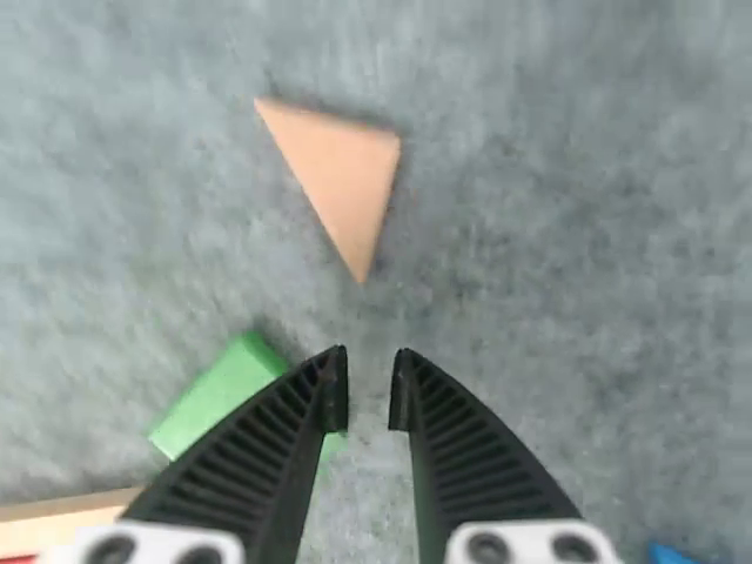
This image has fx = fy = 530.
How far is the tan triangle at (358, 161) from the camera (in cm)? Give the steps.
Actual size ≈ 2.6 cm
Opposite edges: (304, 193), (400, 138)
Size in pixels = sqrt((400 - 304)^2 + (193 - 138)^2) = 111 px
Distance from the camera = focal length * actual size / size in pixels = 530 * 2.6 / 111 = 12.4 cm
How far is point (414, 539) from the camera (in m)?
0.142
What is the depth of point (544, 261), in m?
0.129
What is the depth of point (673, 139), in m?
0.124
